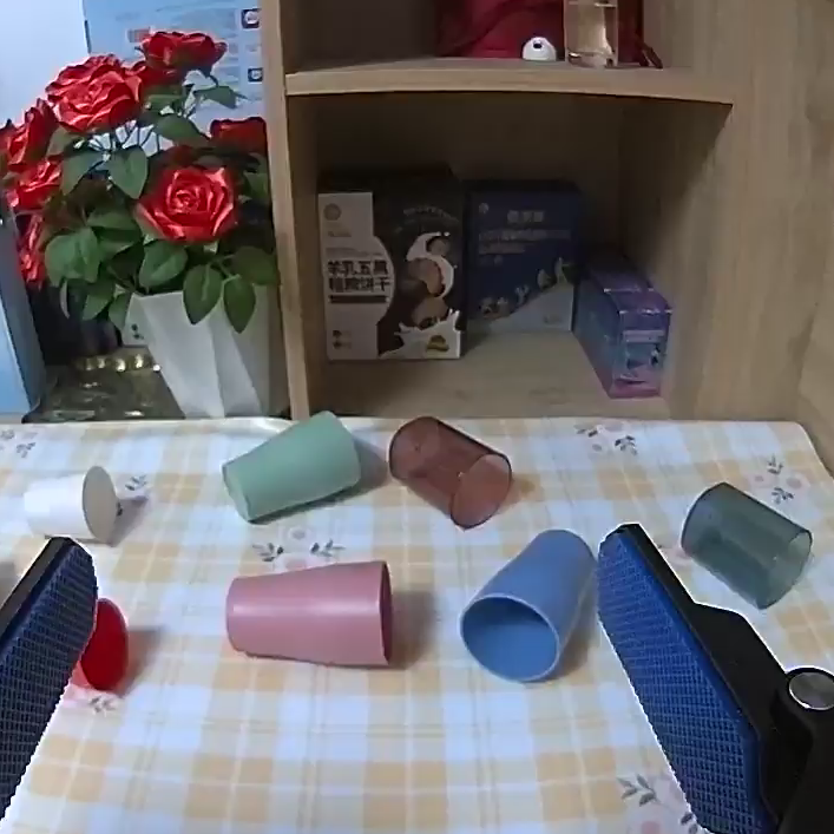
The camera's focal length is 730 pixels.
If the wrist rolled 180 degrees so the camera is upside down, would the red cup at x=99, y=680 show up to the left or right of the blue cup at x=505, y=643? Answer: right
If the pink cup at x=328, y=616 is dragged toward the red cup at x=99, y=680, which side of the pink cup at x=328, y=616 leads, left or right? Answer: left
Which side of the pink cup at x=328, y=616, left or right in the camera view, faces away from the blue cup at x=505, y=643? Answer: left
